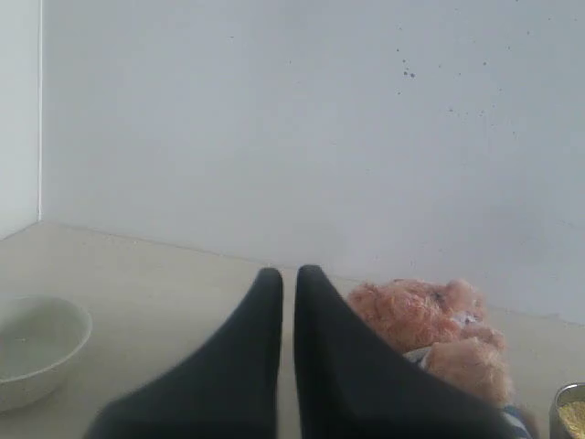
farther one between the point at column 361, row 133 and the white ceramic bowl seen at column 37, row 353: The point at column 361, row 133
depth order the point at column 509, row 162 vs the point at column 66, row 334 - farther: The point at column 509, row 162
the point at column 80, row 310 z distance from camera: 434 mm
sensor-to-point at column 368, row 273 distance: 711 mm
measured depth of the point at column 60, row 219: 732 mm
camera-to-point at column 420, row 206 distance: 674 mm
